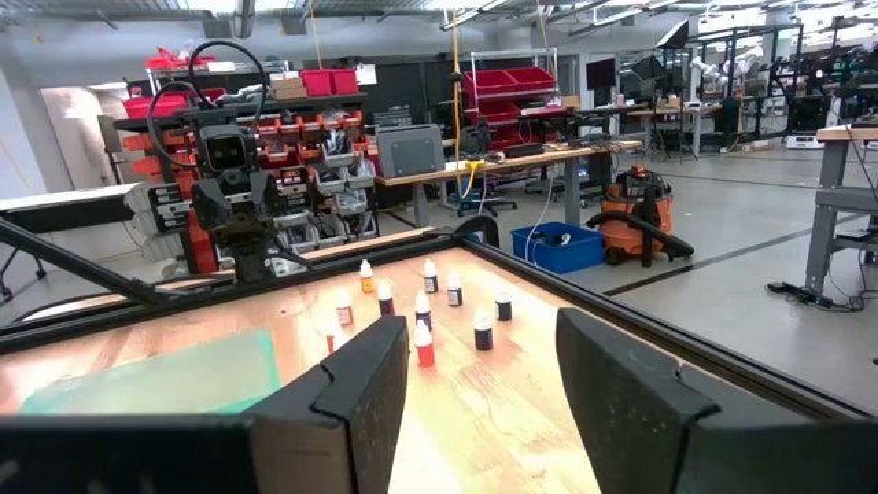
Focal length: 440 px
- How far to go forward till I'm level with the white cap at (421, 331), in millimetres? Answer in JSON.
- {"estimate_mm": 301}
